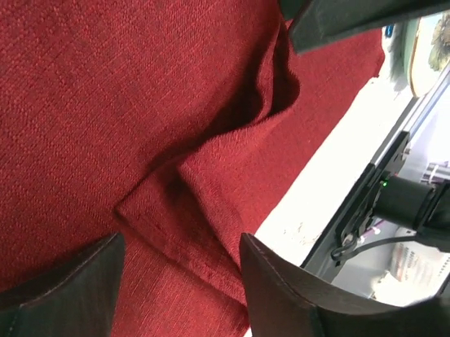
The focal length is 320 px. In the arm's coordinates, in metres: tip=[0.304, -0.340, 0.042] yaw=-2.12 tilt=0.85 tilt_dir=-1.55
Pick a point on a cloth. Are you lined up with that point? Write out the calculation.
Cloth: at (88, 120)
Spot straight below the gripper: (158, 227)
Gap right in the picture ≈ -0.028 m
Gap up in the picture ≈ 0.058 m
Picture right, in the arm's axes = (cos(yaw), sin(yaw)) = (cos(-2.12), sin(-2.12)) = (-0.522, -0.853)
Picture up, in the arm's axes = (-sin(yaw), cos(yaw)) = (0.853, -0.522)
Move = gap right · picture right + gap up · picture up = -0.028 · (-0.522, -0.853) + 0.058 · (0.853, -0.522) = (0.064, -0.006) m
New position = tip + move = (0.304, -0.340) + (0.064, -0.006) = (0.368, -0.346) m
Distance to move = √(0.064² + (-0.006)²) = 0.064 m
Lined up (within 0.02 m)? 0.064 ≥ 0.02, so no
